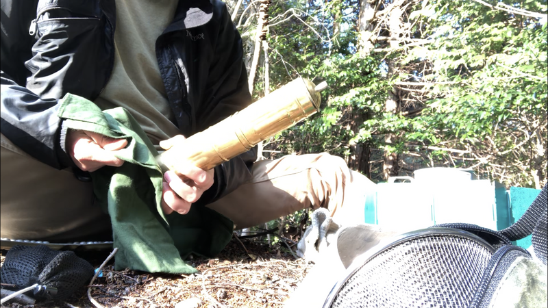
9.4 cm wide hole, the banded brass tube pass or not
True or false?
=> True.
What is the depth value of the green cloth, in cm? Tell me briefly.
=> 75.3 cm.
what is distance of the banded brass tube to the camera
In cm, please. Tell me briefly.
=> Approximately 63.2 cm.
